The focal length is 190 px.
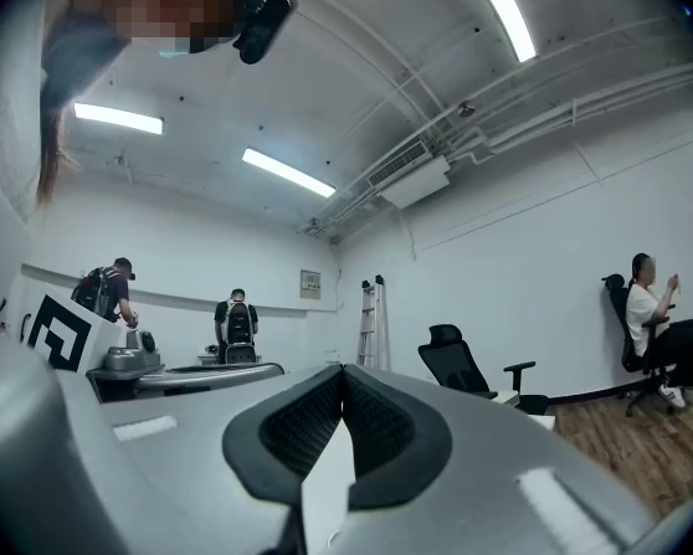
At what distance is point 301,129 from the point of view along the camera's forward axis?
1.848 metres

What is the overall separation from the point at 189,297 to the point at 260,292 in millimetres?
992

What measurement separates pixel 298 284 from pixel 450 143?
116.46 inches

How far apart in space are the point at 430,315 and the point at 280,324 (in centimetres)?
216.9

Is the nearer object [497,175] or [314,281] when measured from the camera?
[497,175]

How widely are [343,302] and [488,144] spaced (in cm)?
313.1

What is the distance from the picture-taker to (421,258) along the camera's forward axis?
2436mm

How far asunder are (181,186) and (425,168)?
3.304 meters

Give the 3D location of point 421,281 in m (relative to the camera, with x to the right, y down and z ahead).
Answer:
(0.994, 0.051, 2.387)

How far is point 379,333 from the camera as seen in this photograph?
258.9 centimetres

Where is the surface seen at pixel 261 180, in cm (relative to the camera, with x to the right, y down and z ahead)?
(-123.1, -140.0, 239.9)

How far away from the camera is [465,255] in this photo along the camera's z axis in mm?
1980

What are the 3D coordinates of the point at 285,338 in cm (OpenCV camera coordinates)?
(-95.8, 95.4, 278.5)

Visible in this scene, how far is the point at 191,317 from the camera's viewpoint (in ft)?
6.601

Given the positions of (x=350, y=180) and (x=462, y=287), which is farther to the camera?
(x=350, y=180)

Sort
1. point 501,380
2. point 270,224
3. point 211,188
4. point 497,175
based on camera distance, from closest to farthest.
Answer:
point 501,380, point 497,175, point 211,188, point 270,224

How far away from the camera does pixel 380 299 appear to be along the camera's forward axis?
9.010 feet

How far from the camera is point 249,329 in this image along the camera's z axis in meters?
1.757

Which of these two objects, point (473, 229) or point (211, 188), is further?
point (211, 188)

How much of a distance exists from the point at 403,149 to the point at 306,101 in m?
1.214

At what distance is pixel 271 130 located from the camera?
1.790 metres

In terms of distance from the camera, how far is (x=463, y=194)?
205.1cm

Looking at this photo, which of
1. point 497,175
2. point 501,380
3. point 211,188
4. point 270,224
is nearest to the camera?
point 501,380
